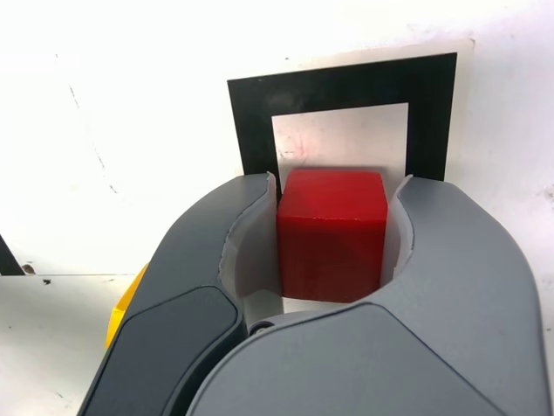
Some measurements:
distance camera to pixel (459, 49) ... 13.7 centimeters
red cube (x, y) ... (332, 235)
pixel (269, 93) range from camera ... 15.5 centimeters
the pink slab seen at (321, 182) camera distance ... no pink slab in this image
